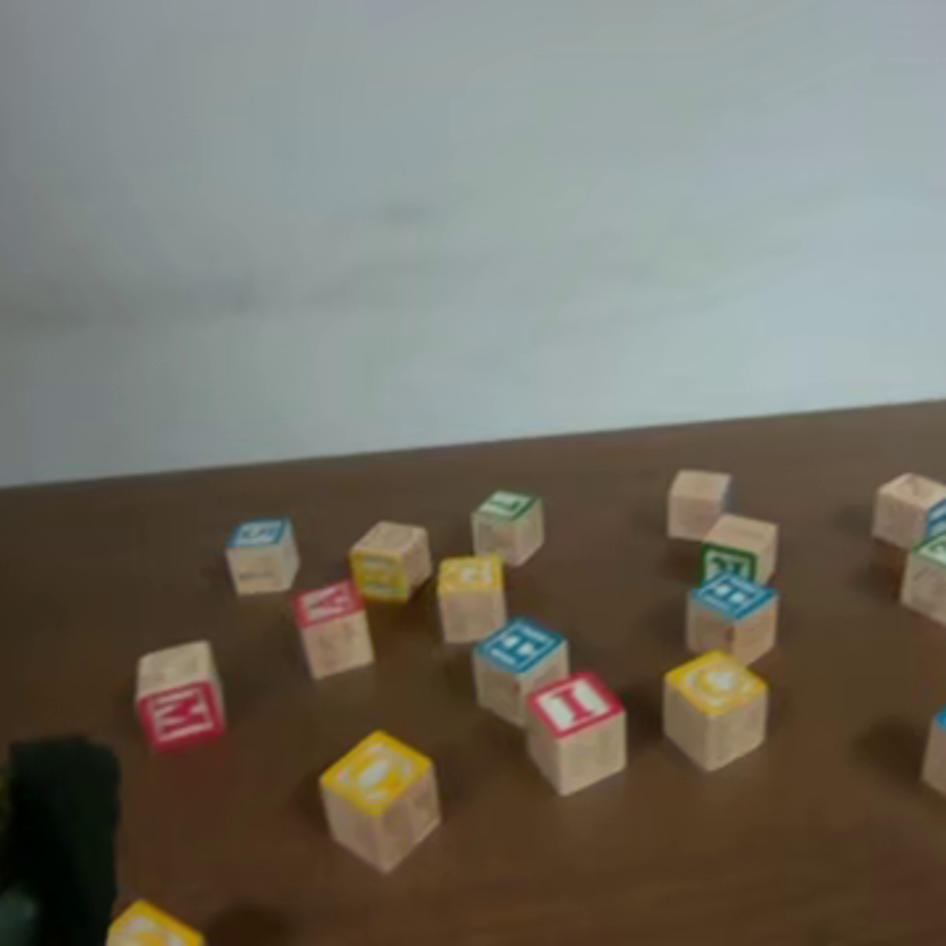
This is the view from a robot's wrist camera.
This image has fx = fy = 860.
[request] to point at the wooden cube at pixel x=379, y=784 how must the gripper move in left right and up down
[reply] Left: 5.5 cm, down: 16.2 cm.
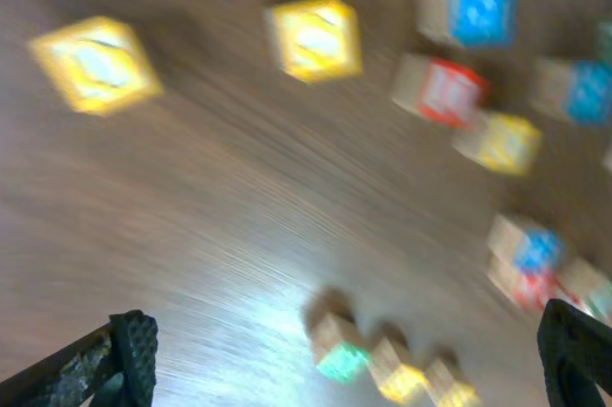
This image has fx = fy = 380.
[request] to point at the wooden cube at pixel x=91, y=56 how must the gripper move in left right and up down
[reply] Left: 9.9 cm, up: 5.6 cm.
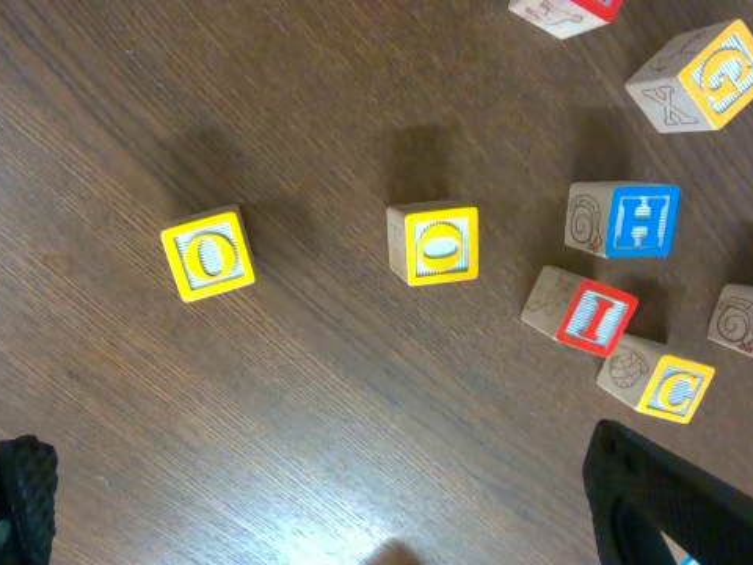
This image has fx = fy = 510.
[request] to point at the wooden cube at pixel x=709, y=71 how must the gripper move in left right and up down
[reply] Right: 16.1 cm, up: 6.0 cm.
